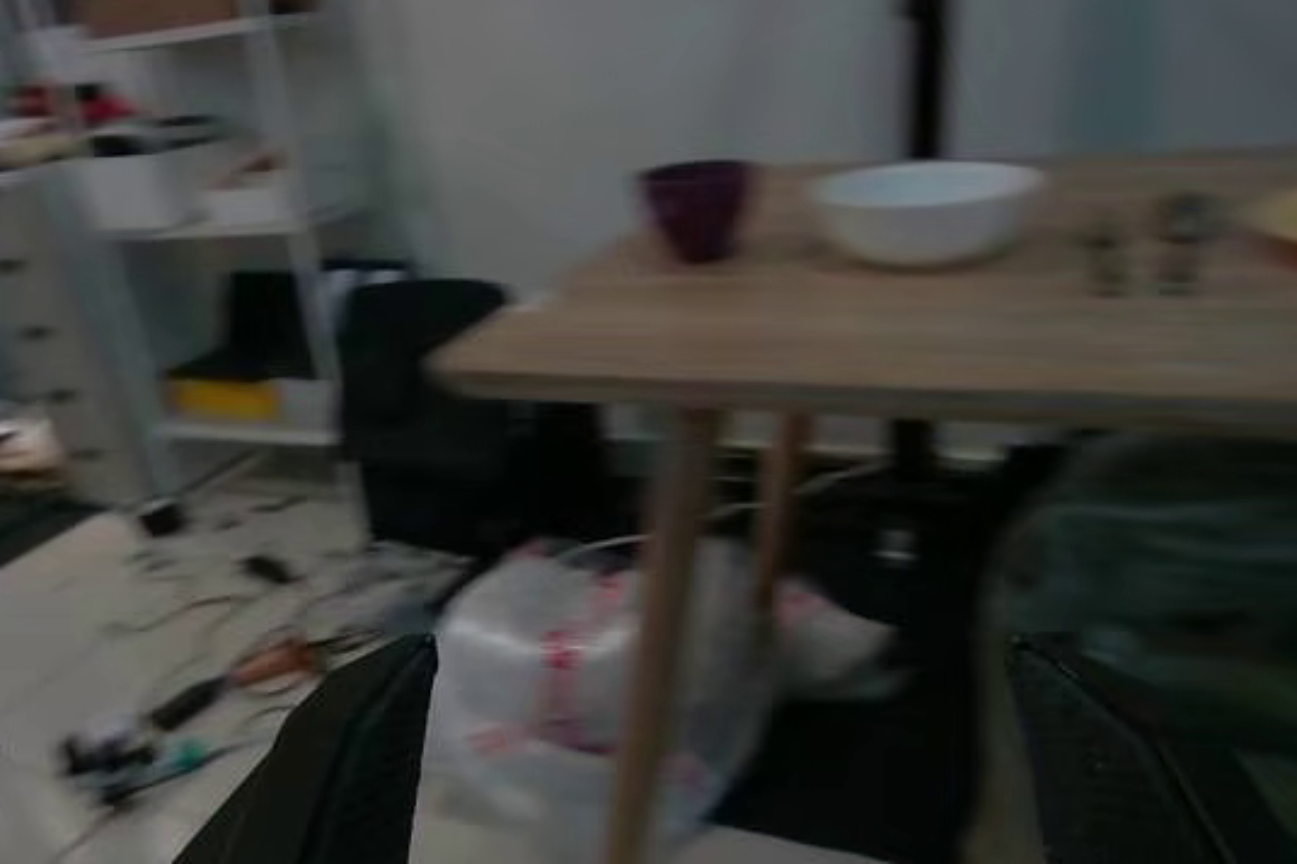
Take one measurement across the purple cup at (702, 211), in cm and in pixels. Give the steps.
Physical size ≈ 6.8 cm
Opposite edges: (649, 211), (741, 211)
Size in pixels = 741 − 649 = 92 px
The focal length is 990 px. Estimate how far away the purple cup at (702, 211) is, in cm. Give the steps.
Depth = focal length × physical size / size in pixels = 990 × 6.8 / 92 = 73.2 cm
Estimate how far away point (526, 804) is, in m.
1.13
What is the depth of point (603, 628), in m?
1.16
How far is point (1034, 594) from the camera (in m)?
0.87
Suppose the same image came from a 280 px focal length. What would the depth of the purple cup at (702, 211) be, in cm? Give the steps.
Depth = focal length × physical size / size in pixels = 280 × 6.8 / 92 = 20.7 cm
